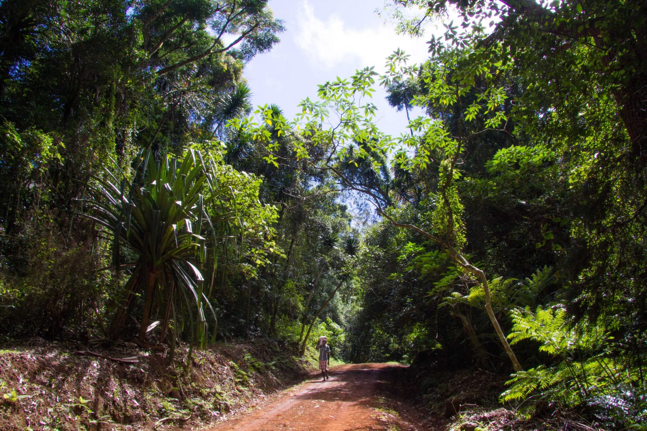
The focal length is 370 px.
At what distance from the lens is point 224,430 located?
5.61 m

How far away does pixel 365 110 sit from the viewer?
6.21 metres

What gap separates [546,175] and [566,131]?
6050 millimetres

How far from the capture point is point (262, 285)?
14914mm

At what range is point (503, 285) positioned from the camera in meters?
6.95

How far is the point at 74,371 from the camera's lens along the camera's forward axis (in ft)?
15.5

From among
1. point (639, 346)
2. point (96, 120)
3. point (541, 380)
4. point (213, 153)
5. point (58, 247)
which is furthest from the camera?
point (213, 153)

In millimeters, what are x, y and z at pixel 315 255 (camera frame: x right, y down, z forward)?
(-416, 2082, 19047)

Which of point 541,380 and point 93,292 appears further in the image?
point 93,292

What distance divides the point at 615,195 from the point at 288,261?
14495 mm

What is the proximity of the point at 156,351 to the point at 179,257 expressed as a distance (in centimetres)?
188

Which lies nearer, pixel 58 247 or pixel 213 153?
pixel 58 247

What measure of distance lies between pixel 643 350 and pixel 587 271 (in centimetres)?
80

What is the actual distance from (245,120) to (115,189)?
249 centimetres

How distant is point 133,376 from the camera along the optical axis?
5543mm

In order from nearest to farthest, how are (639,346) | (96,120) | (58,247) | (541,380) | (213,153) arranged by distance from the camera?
(639,346) → (541,380) → (58,247) → (96,120) → (213,153)

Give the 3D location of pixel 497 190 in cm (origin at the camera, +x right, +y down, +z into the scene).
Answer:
(479, -69, 1002)

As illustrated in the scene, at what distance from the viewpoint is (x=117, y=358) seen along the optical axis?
5617mm

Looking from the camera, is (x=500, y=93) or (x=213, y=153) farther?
(x=213, y=153)

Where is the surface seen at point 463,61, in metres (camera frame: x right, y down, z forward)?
(1.65, -1.82, 4.31)

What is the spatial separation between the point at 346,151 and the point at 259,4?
1144cm

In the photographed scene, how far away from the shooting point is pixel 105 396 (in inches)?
192

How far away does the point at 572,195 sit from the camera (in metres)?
3.98
